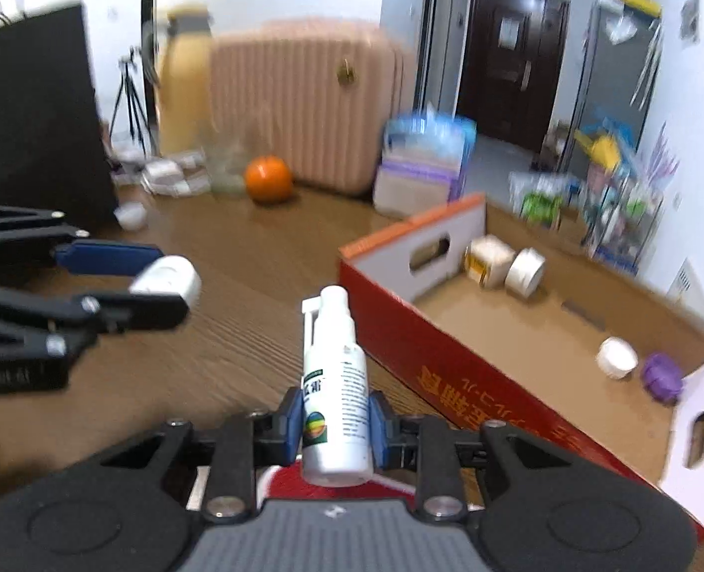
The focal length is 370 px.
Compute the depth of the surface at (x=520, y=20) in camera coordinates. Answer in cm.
308.0 cm.
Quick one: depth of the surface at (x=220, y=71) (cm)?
Its depth is about 48.2 cm.
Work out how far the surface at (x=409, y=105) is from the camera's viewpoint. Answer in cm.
The camera is 48.2 cm from the surface at (x=409, y=105).
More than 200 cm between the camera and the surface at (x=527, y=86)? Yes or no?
Yes
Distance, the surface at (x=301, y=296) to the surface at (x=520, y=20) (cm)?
I'd say 455.7 cm.
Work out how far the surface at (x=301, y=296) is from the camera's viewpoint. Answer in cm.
Close to 33.4 cm.
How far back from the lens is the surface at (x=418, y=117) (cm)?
It's about 44.5 cm away.
